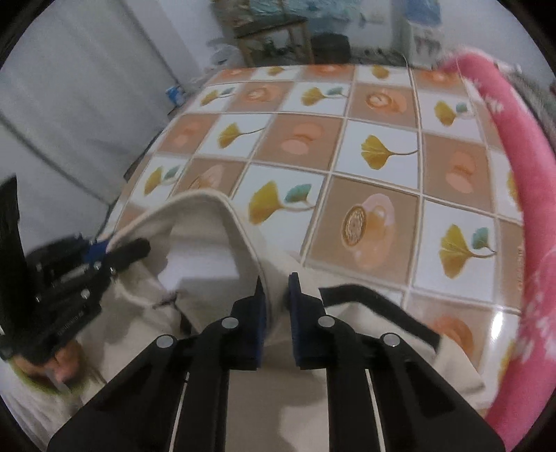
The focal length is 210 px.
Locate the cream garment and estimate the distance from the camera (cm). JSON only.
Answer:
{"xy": [208, 222], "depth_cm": 15.1}

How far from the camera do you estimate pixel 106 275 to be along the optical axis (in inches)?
4.58

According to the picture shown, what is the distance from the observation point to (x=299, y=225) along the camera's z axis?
0.667 ft

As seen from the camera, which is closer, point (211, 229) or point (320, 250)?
point (211, 229)

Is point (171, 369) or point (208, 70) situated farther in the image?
point (208, 70)

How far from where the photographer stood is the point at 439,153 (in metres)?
0.18

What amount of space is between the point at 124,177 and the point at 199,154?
1271 millimetres

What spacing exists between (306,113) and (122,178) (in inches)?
53.21

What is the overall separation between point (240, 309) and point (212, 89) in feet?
1.41

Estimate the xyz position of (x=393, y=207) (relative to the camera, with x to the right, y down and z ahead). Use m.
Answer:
(0.113, -0.022, 0.183)

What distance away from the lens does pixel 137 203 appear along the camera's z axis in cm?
28.4

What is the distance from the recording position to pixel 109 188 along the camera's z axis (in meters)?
1.05

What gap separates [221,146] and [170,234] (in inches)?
6.56

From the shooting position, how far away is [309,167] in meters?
0.23

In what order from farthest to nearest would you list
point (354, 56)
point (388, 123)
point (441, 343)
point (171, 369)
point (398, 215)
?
point (354, 56) > point (388, 123) > point (398, 215) > point (441, 343) > point (171, 369)

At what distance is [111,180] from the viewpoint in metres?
1.03

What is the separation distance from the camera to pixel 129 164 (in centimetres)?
115.8

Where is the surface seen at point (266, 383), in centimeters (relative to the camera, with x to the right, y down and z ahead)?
(-0.7, 12.7, 14.5)
